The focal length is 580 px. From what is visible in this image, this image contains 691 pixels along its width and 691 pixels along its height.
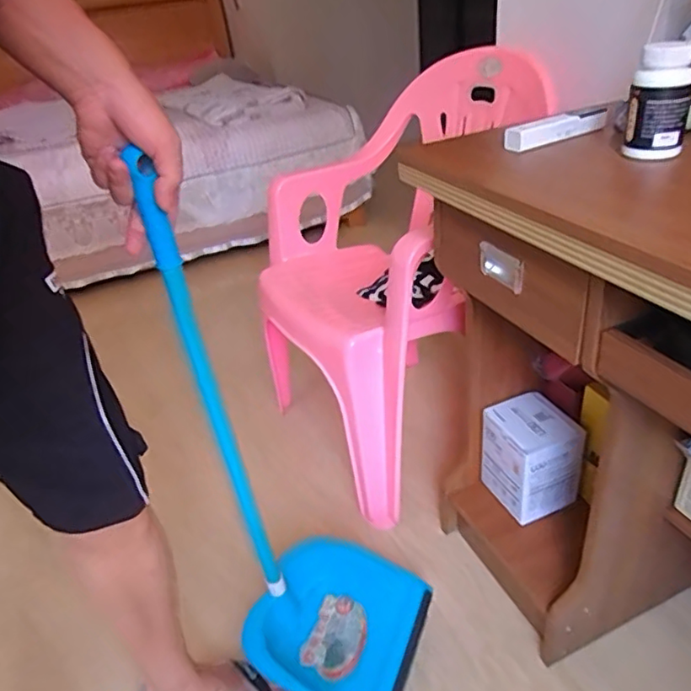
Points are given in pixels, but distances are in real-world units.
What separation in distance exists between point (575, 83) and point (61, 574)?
1327 mm

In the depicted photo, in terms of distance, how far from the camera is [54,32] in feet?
1.504

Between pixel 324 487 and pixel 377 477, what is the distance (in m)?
0.188

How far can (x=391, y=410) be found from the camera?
42.83 inches

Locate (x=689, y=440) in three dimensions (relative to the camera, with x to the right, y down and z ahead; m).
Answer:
(0.409, 0.113, 0.689)

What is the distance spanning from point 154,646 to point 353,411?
0.488 metres

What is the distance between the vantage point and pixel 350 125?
240.6cm

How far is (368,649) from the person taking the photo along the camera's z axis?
0.896 meters

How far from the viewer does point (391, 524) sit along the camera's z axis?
3.829ft

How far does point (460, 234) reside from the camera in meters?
0.762

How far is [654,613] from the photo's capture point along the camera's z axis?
0.954 metres

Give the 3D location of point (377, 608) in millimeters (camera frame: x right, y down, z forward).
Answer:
(52, 430, 948)

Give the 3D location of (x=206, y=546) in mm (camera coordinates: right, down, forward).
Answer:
(-279, 403, 1163)

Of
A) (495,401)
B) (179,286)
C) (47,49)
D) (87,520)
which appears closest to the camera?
(47,49)

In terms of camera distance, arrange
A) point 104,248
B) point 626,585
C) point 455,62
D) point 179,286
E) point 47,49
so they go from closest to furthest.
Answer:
point 47,49
point 179,286
point 626,585
point 455,62
point 104,248

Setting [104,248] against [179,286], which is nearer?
[179,286]

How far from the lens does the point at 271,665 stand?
0.838 metres

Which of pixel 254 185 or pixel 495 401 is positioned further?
pixel 254 185

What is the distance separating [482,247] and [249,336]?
55.54 inches

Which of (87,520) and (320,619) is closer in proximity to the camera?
(87,520)

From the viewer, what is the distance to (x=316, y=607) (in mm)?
960

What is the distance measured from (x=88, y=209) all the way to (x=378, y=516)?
1621 mm

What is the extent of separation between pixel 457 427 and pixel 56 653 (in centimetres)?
94.4
